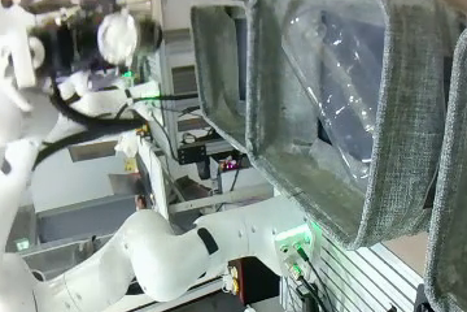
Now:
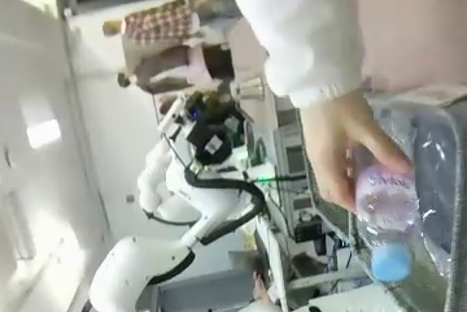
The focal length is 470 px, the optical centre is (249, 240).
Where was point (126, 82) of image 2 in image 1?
[9, 3]
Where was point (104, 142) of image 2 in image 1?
out of view
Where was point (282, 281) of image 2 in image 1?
[164, 203]
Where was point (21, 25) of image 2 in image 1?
out of view
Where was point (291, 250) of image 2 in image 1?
[173, 173]
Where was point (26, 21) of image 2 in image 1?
out of view
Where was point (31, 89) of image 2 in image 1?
out of view
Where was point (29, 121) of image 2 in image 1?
out of view
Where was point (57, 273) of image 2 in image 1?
out of view
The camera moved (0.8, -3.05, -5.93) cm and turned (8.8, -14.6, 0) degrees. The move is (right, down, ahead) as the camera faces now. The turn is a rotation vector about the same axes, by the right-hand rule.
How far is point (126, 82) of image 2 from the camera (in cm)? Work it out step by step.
Match in image 1: (9, 3)
Lens distortion: too large to triangulate
Estimated depth: about 490.9 cm
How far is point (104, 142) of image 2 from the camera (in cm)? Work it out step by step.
Match in image 1: out of view, so can't triangulate
Estimated depth: about 522.9 cm
